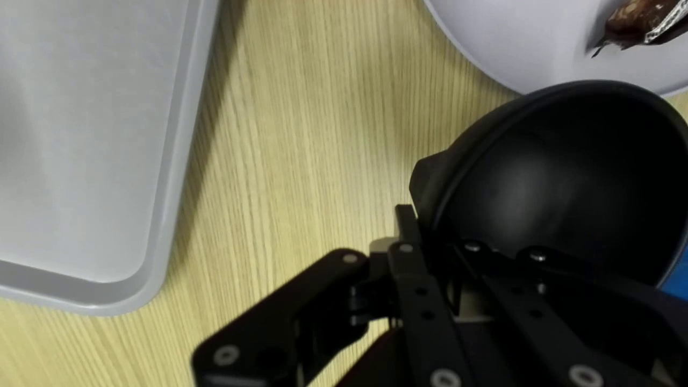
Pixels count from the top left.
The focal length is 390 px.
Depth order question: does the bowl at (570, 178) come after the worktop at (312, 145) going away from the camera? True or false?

false

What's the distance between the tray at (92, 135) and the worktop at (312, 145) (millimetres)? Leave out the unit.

139

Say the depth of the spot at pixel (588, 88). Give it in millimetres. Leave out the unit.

143

